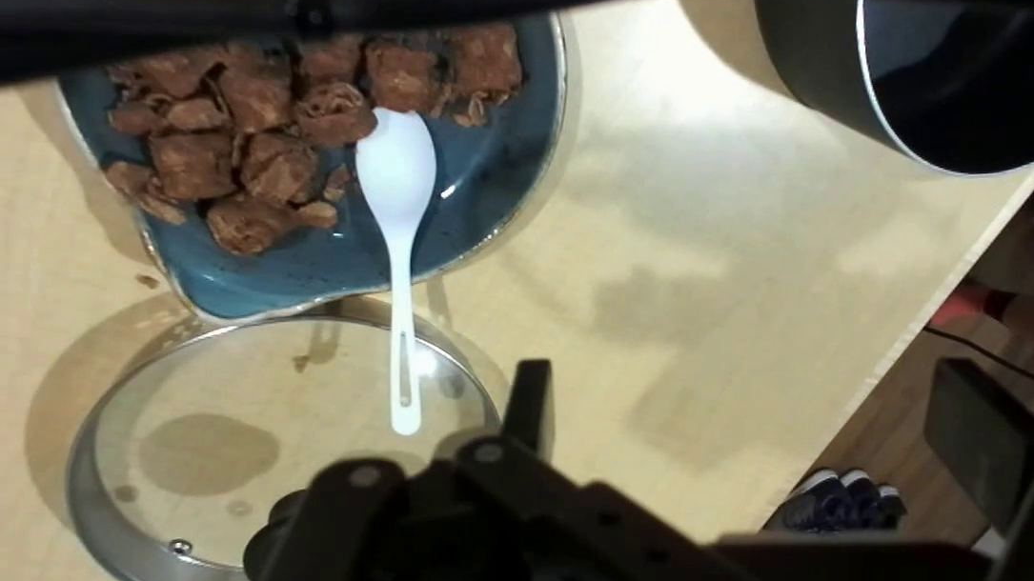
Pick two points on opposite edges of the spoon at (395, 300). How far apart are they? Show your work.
True size ≈ 14.7 cm
Opposite edges: (395, 111), (395, 431)
Size in pixels = 431 - 111 = 320 px
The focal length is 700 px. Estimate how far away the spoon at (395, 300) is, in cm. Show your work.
Distance from the camera = focal length · true size / size in pixels = 700 · 14.7 / 320 = 32.2 cm
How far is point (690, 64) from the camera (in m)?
0.353
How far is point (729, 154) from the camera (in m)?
0.388
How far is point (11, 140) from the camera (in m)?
0.274
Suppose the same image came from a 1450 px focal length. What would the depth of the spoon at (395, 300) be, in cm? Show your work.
Distance from the camera = focal length · true size / size in pixels = 1450 · 14.7 / 320 = 66.6 cm
